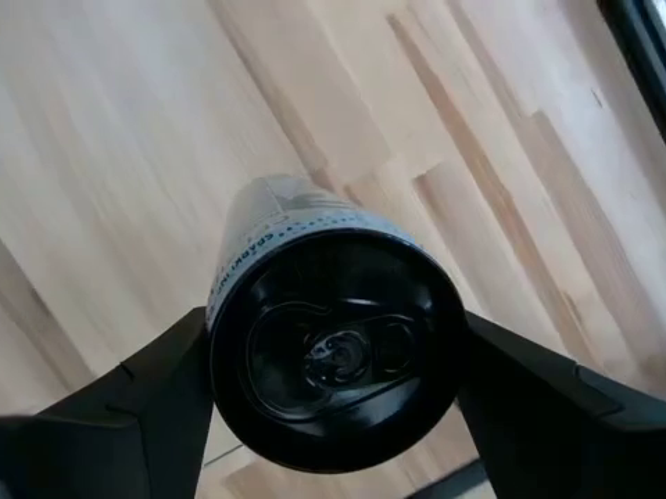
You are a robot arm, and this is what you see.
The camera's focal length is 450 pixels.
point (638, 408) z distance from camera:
6.5 centimeters
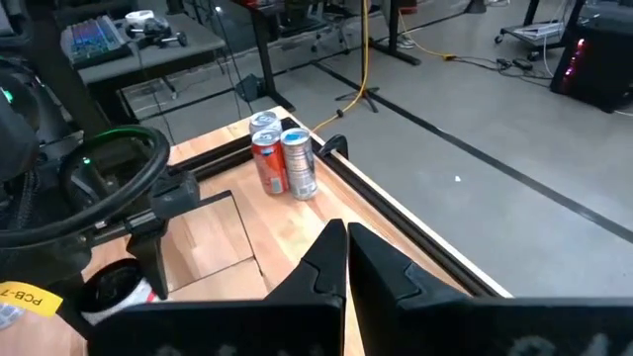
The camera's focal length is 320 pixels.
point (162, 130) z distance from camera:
260.2 centimeters
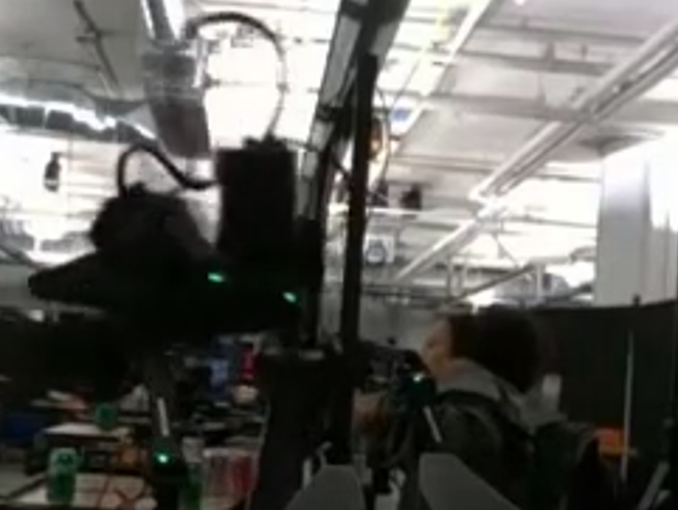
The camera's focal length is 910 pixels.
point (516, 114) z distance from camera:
506.6 centimeters
